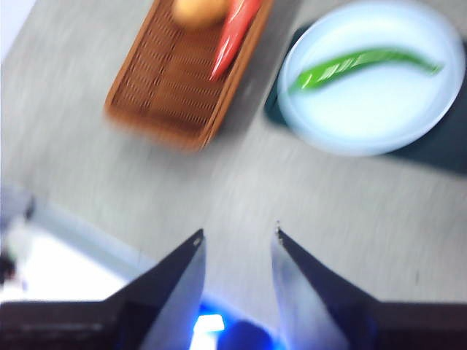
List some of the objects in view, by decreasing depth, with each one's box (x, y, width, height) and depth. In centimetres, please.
brown wicker basket: [105, 0, 168, 151], 51.5 cm
red chili pepper: [210, 0, 51, 80], 43.7 cm
green chili pepper: [290, 47, 152, 43], 40.5 cm
white plate: [278, 1, 188, 154], 39.5 cm
black tray: [264, 25, 203, 151], 36.2 cm

